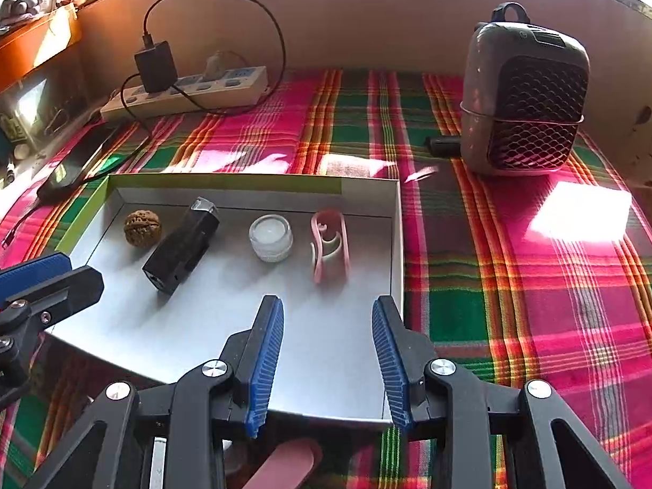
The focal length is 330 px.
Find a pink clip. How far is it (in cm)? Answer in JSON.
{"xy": [328, 223], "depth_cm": 20.8}
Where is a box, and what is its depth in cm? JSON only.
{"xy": [328, 372], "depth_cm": 16.0}
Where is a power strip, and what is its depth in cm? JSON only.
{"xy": [239, 86], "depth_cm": 36.2}
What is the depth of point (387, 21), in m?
0.384
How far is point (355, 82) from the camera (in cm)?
40.6
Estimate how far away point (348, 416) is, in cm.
14.3
